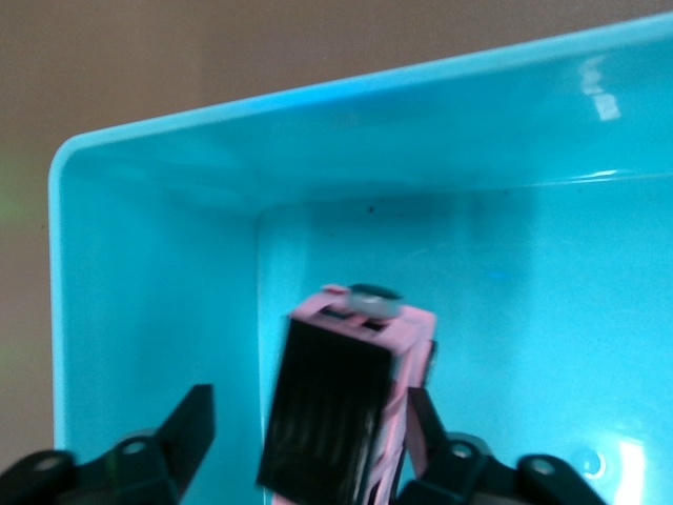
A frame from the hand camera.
Prompt: depth of the surface at x=588, y=419
Measure in cm. No need to be exact.
Response: 15cm

Prompt: depth of the surface at x=310, y=457
Measure in cm. No need to be exact.
Response: 13cm

Prompt: depth of the surface at x=237, y=201
Measure in cm. No need to be exact.
Response: 18cm

Prompt: depth of the surface at x=551, y=275
Measure in cm. No need to be exact.
Response: 16cm

Prompt: depth of the surface at x=6, y=276
Measure in cm. No need to be exact.
Response: 28cm

Prompt: depth of the surface at x=24, y=135
Measure in cm. No need to be exact.
Response: 27cm

